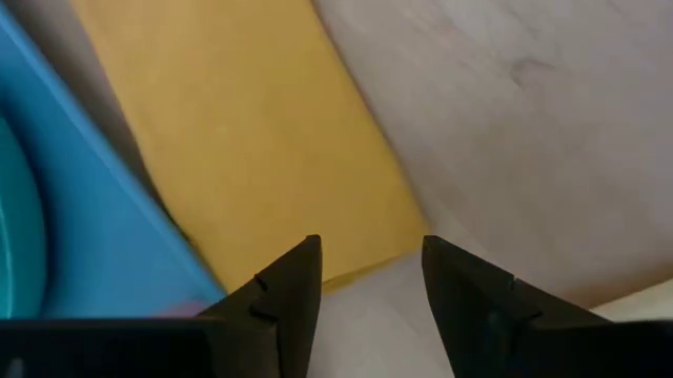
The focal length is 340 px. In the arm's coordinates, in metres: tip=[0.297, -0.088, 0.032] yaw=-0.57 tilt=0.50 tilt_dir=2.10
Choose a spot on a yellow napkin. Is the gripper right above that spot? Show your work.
Yellow napkin: pixel (269, 161)
Spot straight below the gripper: (398, 227)
Gap right in the picture ≈ -0.059 m
Gap up in the picture ≈ 0.025 m
Picture right, in the arm's axes = (cos(yaw), sin(yaw)) = (cos(-0.57), sin(-0.57)) = (0.842, -0.540)
Picture up, in the arm's axes = (-sin(yaw), cos(yaw)) = (0.540, 0.842)
Move = gap right × picture right + gap up × picture up = -0.059 × (0.842, -0.540) + 0.025 × (0.540, 0.842) = (-0.036, 0.053) m
New position = tip + move = (0.297, -0.088) + (-0.036, 0.053) = (0.261, -0.035) m
Distance to move = √((-0.036)² + 0.053²) = 0.064 m
Lined up (within 0.02 m)? 0.064 ≥ 0.02, so no
